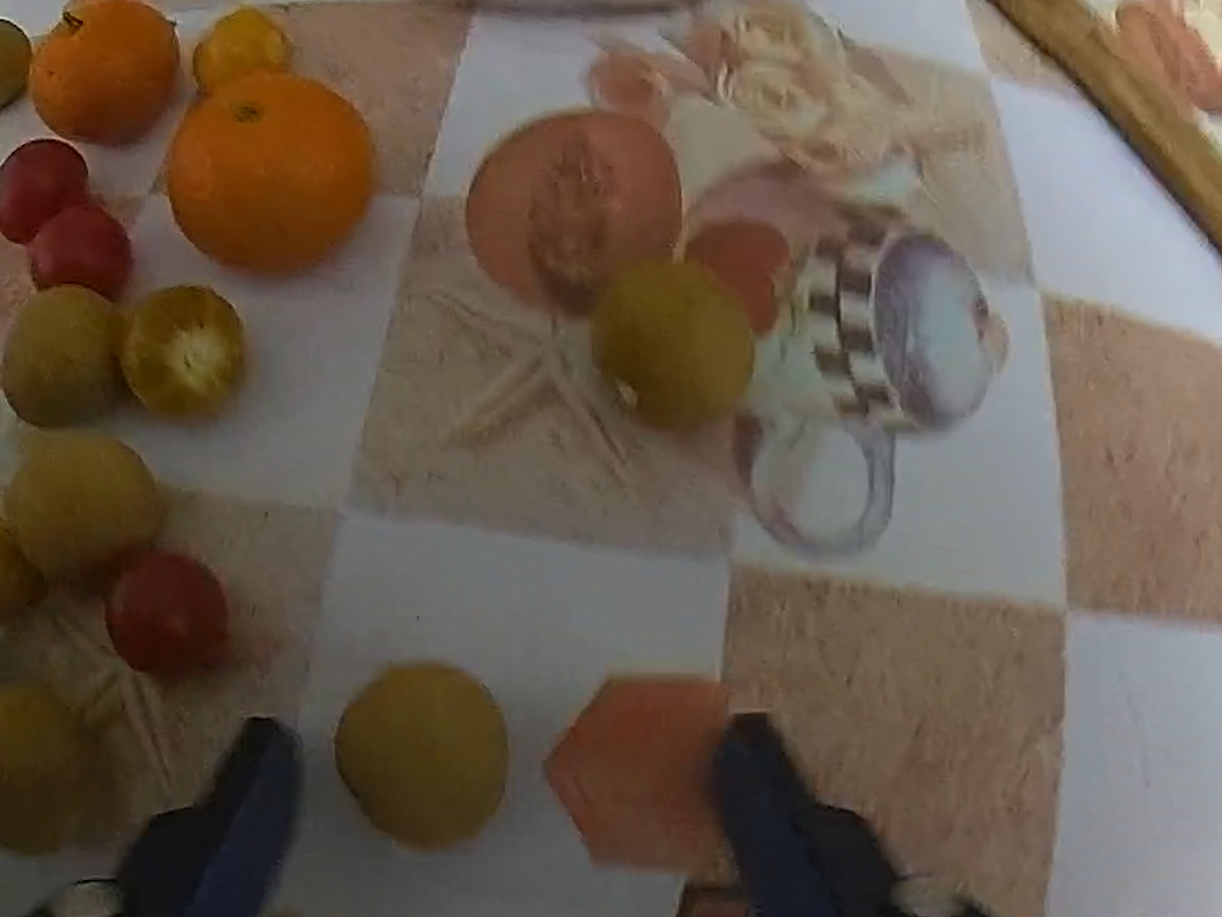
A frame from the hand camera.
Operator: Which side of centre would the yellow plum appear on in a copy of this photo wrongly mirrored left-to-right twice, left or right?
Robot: Left.
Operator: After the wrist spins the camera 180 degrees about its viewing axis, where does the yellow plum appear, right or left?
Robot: Right.
